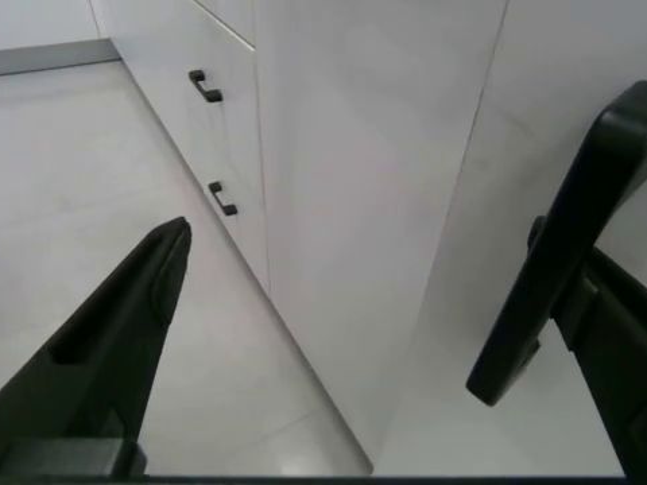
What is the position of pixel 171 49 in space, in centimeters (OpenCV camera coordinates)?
(-30.4, -38.5, 86.8)

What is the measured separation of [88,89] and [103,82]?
6.1cm

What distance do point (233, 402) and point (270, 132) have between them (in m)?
0.470

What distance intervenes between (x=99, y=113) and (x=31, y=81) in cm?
47.1

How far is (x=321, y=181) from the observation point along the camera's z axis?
429 millimetres

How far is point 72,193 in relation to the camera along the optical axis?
46.78 inches

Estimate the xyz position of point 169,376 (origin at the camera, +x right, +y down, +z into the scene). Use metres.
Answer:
(-0.278, 0.240, 0.783)

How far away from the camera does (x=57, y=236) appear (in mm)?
1068

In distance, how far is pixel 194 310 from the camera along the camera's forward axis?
88.5 cm

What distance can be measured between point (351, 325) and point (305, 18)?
0.981 feet

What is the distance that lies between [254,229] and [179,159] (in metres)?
0.668

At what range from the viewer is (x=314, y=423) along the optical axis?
0.709 metres

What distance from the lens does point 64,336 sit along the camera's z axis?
0.080m

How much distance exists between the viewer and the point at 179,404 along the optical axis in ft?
2.446

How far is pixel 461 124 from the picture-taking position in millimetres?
239

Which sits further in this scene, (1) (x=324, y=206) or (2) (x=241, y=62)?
(2) (x=241, y=62)

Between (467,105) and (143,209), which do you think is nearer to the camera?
(467,105)

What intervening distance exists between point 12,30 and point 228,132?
150.0 cm

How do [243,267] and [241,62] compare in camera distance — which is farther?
[243,267]

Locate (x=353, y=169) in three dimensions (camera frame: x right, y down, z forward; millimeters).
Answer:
(24, -61, 364)

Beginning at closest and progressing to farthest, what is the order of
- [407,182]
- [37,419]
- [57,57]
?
1. [37,419]
2. [407,182]
3. [57,57]

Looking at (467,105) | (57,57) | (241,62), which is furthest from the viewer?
(57,57)

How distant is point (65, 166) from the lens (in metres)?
1.283
